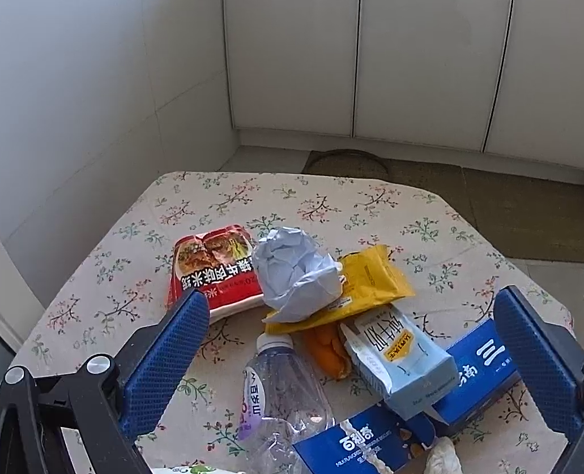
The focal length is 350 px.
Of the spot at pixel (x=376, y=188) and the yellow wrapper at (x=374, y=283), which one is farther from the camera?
the spot at pixel (x=376, y=188)
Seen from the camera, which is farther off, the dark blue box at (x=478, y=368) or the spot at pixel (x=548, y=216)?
the spot at pixel (x=548, y=216)
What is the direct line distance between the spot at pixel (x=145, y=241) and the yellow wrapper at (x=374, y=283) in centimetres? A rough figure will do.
30 cm
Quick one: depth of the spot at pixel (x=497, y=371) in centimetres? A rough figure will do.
23 cm
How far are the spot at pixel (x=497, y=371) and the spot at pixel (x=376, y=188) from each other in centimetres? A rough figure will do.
32 cm
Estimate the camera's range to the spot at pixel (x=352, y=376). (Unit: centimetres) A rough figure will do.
29 cm
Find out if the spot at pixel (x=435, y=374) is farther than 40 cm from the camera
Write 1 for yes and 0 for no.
0
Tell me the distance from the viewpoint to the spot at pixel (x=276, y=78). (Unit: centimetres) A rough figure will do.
94 cm
